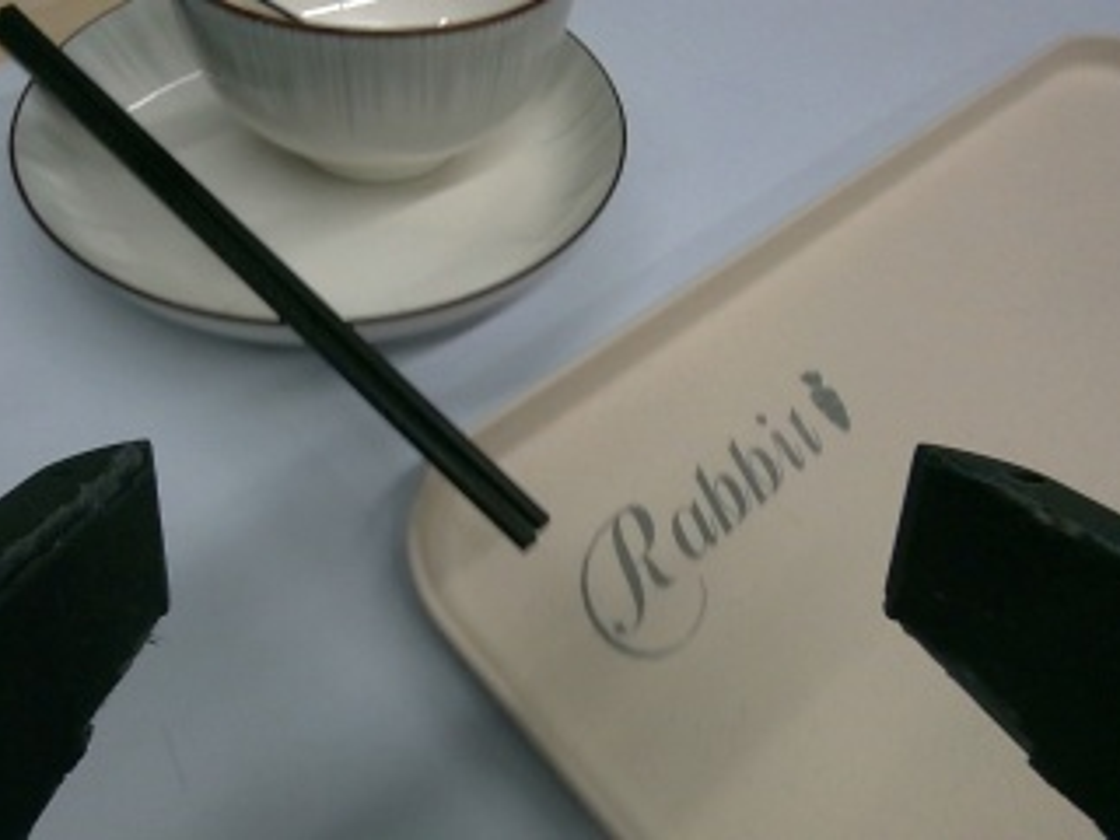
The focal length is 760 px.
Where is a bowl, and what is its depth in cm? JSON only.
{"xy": [372, 82], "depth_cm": 18.4}
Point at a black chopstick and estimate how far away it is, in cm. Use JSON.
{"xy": [250, 257], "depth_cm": 19.0}
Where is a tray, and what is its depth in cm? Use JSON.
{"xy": [960, 313], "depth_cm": 23.5}
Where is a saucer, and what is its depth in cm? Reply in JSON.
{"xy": [418, 250], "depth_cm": 23.0}
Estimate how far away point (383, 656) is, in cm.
17.0
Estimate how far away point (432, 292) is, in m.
0.218
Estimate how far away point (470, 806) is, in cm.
15.4
